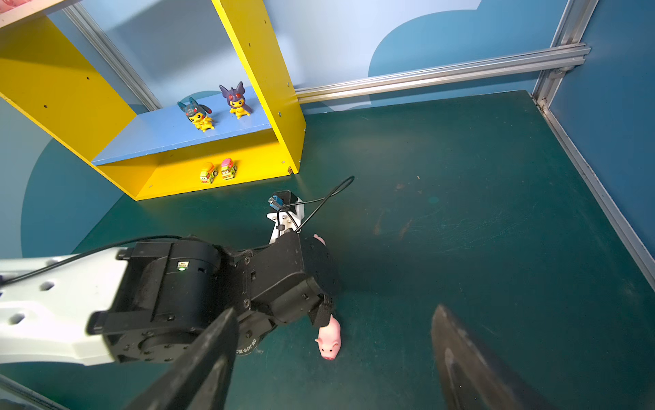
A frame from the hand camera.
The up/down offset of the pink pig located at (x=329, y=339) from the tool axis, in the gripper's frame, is 223mm down.
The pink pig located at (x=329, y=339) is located 262mm from the end effector's fingertips.
